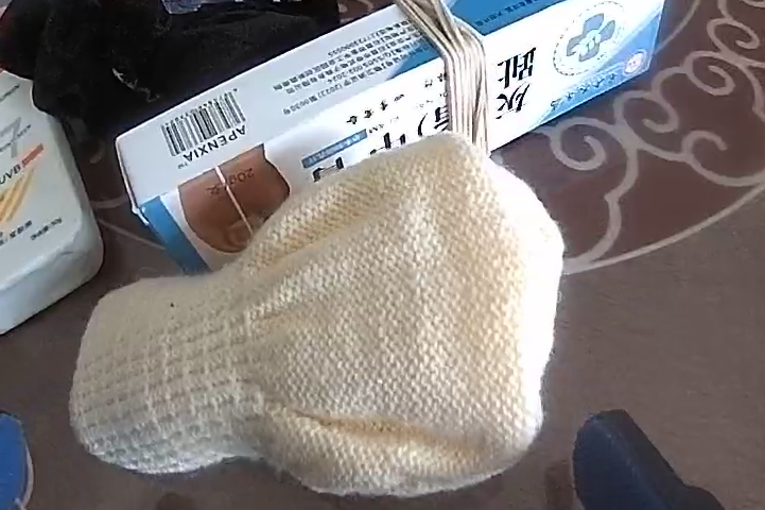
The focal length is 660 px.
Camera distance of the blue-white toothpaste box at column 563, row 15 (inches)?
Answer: about 5 inches
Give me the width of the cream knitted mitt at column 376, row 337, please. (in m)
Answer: about 0.05 meters
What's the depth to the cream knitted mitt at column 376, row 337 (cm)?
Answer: about 10 centimeters
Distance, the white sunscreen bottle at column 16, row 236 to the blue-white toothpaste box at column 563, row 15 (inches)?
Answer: about 6 inches
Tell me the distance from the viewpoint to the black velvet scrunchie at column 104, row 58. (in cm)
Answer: about 17 centimeters
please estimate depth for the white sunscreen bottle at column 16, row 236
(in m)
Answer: about 0.16 meters
